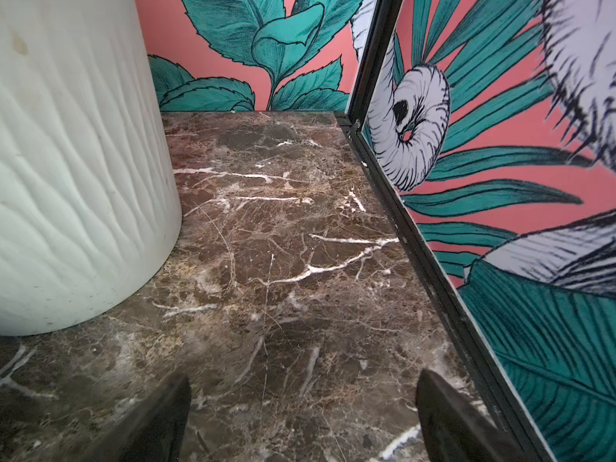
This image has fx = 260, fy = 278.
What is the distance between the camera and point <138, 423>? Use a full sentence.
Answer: Along the camera's viewing axis, point <138, 423> is 6.6cm out.
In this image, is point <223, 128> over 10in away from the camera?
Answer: Yes
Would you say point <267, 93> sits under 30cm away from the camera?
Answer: No
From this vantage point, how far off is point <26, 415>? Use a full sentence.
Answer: Point <26, 415> is at a depth of 18.3cm.
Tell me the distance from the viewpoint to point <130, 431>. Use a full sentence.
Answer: The depth of point <130, 431> is 6.4cm.
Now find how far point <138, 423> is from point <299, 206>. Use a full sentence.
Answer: Between point <299, 206> and point <138, 423>, the distance is 29.8cm.
